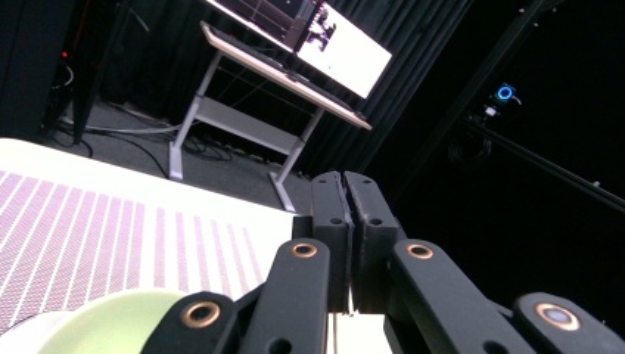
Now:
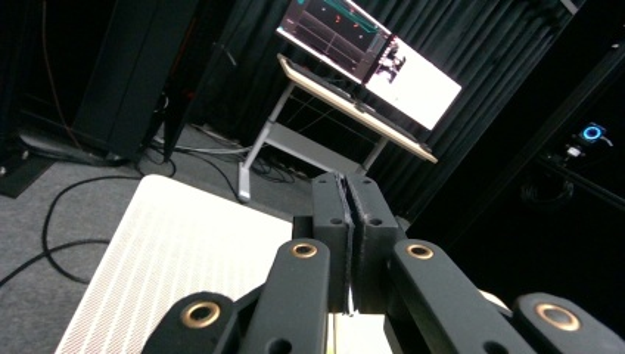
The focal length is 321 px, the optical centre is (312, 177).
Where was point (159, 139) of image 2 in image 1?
[69, 120]
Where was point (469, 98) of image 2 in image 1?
[400, 66]
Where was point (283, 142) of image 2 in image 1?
[216, 118]
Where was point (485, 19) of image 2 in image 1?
out of view
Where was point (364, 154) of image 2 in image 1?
[302, 126]
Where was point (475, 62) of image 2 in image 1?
[404, 30]
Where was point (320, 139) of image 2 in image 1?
[256, 113]
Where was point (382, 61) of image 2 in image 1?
[312, 28]
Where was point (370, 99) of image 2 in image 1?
[305, 69]
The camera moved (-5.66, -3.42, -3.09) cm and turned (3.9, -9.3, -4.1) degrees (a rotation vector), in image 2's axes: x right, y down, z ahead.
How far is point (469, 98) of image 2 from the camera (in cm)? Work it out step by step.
Match in image 1: (400, 66)
Lens distortion: small
Without the rotation = (400, 66) rotated by (-3.9, 9.3, 4.1) degrees = (464, 93)
Parallax in x = 464 - 469 = -5 px, too small to triangulate
Depth ≈ 250.4 cm
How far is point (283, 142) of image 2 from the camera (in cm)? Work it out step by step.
Match in image 1: (216, 118)
Lens distortion: small
Without the rotation = (216, 118) rotated by (-3.9, 9.3, 4.1) degrees = (275, 137)
Parallax in x = 275 - 283 = -8 px, too small to triangulate
Depth ≈ 211.2 cm
